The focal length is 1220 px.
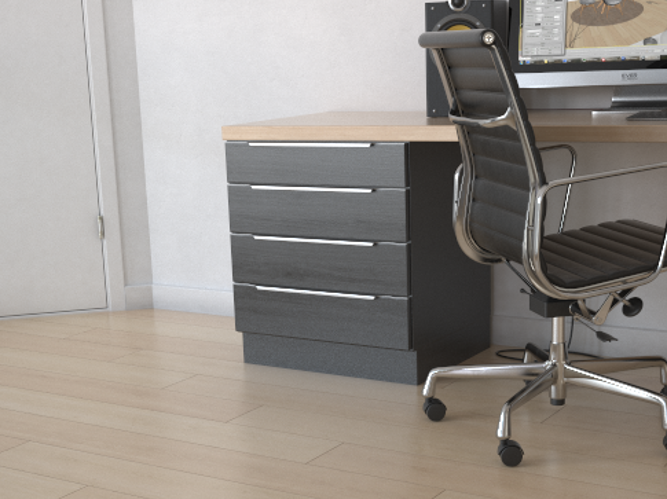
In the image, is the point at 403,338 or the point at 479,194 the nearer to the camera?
the point at 479,194

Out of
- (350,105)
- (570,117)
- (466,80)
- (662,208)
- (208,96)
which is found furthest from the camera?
(208,96)

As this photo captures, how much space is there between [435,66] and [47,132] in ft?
5.43

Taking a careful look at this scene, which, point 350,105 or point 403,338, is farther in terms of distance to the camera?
point 350,105

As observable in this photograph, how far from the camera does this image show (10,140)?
4.54 m

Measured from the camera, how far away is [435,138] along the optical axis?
334 cm

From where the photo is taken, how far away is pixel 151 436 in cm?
315

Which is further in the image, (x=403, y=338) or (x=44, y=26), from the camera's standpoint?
(x=44, y=26)

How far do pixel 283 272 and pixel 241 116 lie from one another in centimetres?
92

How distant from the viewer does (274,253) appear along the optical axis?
12.1 feet

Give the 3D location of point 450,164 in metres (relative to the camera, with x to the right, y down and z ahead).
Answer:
(0.34, -0.25, 3.62)

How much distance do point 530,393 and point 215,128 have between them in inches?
76.5

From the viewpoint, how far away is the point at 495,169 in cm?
304

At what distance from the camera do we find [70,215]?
15.2 feet

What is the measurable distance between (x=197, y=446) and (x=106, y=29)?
2.06 meters

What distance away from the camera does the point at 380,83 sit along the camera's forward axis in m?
4.08

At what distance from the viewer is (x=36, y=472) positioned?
290 cm

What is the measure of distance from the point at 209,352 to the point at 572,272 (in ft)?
4.98

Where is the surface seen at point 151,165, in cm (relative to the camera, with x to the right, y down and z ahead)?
(-69, -32, 465)

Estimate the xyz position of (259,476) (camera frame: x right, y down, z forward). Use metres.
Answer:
(-0.17, 0.53, 2.83)

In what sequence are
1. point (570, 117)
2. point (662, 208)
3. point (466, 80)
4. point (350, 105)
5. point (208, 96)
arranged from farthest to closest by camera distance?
point (208, 96) > point (350, 105) > point (662, 208) > point (570, 117) > point (466, 80)

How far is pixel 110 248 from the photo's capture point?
4684 millimetres

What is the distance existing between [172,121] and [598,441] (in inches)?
87.3
